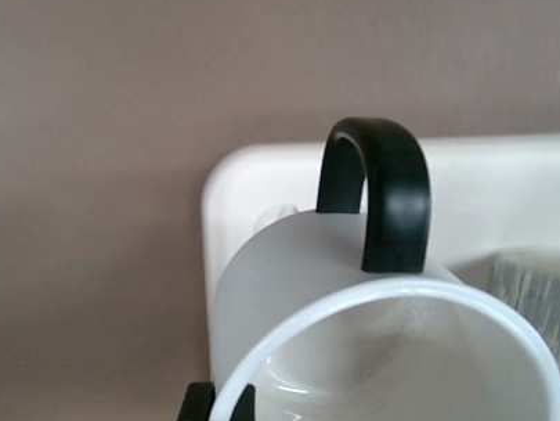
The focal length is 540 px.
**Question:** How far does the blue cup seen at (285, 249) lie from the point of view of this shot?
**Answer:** Not visible

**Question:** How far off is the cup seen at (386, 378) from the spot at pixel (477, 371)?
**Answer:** 5.1 centimeters

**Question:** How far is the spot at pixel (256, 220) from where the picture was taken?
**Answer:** 31.2 centimeters

